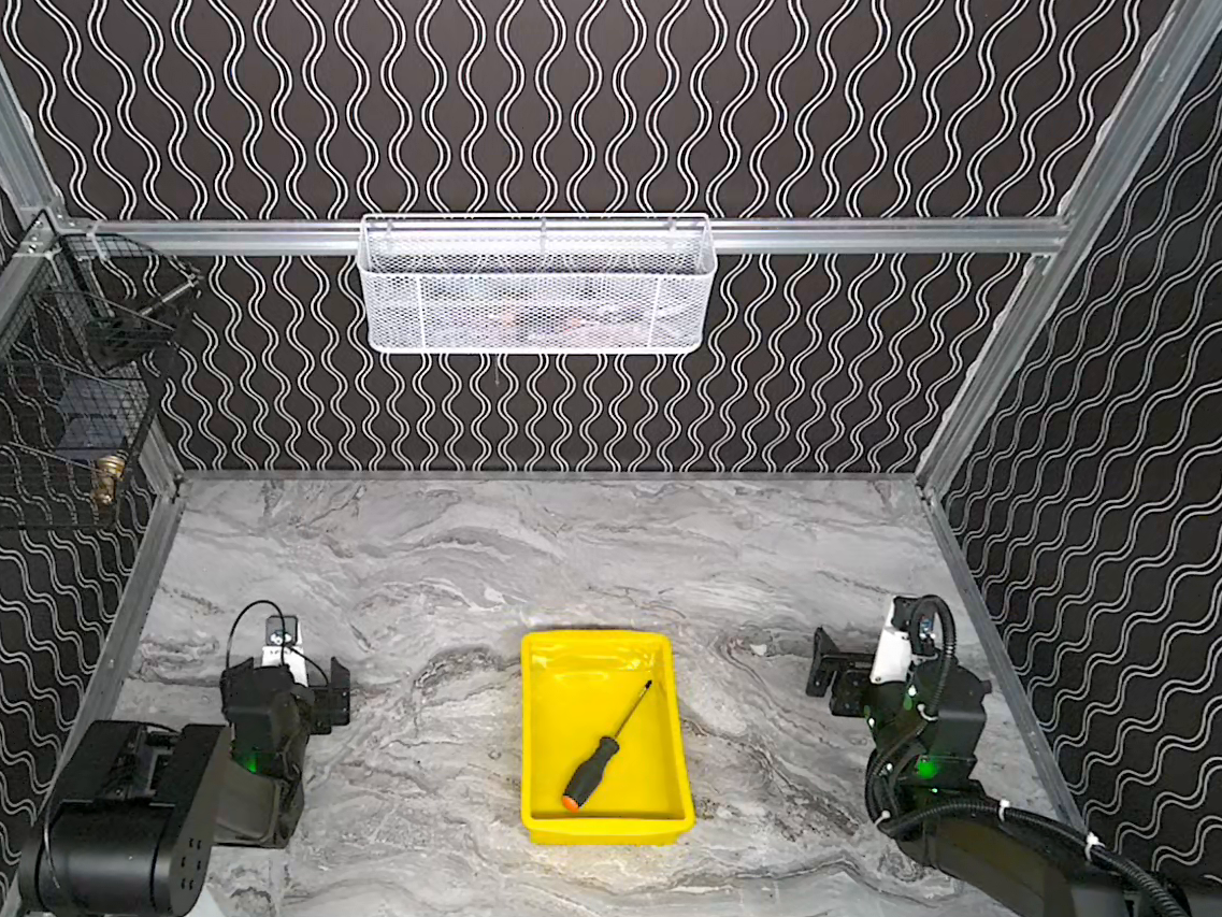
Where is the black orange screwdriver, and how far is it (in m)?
(585, 781), 0.901 m
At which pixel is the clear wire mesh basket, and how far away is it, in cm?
(483, 273), 60.8 cm
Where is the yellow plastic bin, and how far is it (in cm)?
(603, 751), 93.3 cm
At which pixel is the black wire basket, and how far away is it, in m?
(51, 426), 0.953 m
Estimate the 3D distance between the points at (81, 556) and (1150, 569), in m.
1.232
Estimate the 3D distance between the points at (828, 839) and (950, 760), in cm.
23.5
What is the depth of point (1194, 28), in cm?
76.7
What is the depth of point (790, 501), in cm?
120.3
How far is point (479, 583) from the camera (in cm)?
110.2
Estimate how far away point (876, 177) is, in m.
0.922
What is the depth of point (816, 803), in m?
0.909
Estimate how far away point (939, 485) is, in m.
1.245
